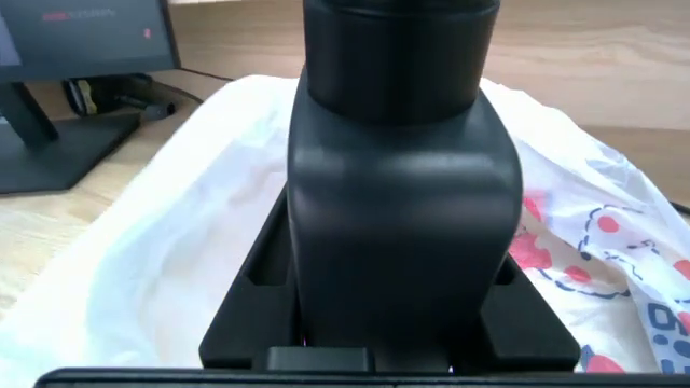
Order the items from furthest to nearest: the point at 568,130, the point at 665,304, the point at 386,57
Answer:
the point at 568,130 > the point at 665,304 > the point at 386,57

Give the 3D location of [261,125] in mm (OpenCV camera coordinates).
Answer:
(-39, -32, 166)

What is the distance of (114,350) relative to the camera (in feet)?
0.36

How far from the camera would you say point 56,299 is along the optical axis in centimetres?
10.4

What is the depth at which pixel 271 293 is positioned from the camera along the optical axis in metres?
0.08

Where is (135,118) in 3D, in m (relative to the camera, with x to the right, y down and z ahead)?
(-0.295, -0.108, 0.495)

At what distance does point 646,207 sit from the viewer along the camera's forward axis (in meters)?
0.21

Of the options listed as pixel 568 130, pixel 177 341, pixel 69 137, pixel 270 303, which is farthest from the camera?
pixel 69 137

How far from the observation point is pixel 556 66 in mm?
369

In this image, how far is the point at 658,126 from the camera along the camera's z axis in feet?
1.22

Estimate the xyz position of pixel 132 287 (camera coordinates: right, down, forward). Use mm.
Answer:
(-74, 32, 122)

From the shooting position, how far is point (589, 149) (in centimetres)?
23.5

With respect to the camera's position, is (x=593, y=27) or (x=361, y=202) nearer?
(x=361, y=202)

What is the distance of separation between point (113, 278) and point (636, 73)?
0.46 meters

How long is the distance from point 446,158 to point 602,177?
0.23 metres

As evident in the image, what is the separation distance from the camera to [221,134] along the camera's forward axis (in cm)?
15.0

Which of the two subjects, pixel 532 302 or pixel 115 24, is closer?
pixel 532 302

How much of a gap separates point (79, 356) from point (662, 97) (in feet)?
1.62

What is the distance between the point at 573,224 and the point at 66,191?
18.81 inches

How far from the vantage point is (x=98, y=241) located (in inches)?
4.56

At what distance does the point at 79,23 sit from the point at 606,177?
0.48m

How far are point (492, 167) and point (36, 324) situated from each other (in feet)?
0.42
